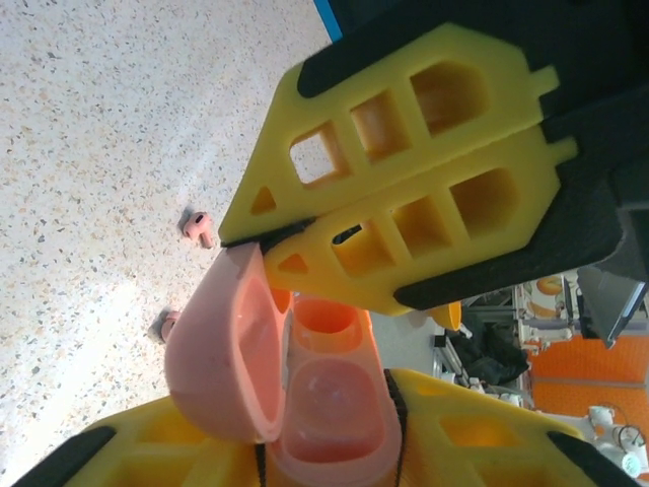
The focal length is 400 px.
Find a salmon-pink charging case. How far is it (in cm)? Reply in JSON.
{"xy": [226, 350], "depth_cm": 5.2}
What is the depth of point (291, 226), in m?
0.076
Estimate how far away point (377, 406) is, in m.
0.069
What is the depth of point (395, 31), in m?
0.060
